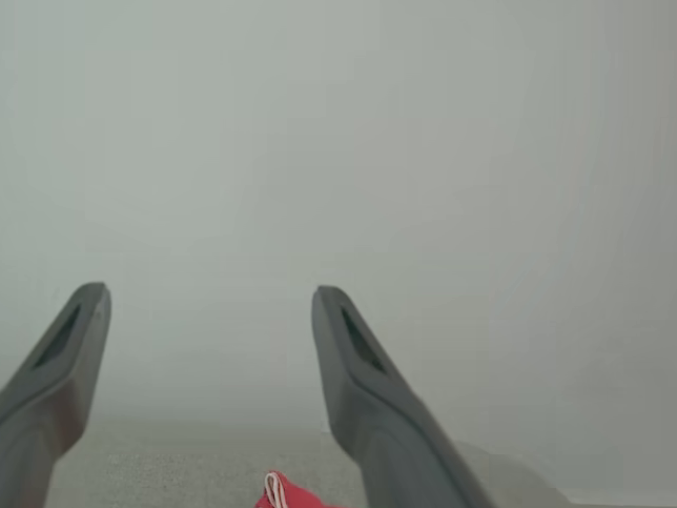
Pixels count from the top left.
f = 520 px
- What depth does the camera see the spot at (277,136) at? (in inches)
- 21.9 in
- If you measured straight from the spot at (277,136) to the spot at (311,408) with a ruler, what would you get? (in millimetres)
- 360 mm
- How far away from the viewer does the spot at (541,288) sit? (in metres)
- 0.693 m
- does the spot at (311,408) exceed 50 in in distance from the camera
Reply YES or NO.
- NO
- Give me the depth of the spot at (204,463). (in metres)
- 0.389 m
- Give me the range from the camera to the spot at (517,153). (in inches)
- 24.4 in
